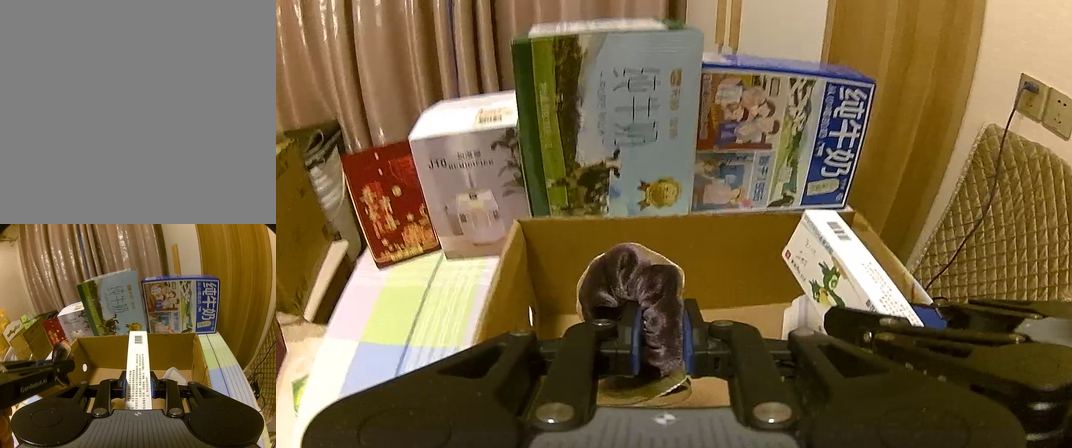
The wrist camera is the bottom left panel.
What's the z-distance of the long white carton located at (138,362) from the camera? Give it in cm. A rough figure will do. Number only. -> 13
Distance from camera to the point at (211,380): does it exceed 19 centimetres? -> yes
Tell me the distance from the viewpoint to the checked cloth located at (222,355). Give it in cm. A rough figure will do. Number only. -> 35
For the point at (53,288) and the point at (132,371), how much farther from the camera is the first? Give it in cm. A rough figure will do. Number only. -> 103
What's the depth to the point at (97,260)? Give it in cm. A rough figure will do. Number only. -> 103
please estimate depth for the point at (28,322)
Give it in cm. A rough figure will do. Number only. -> 97
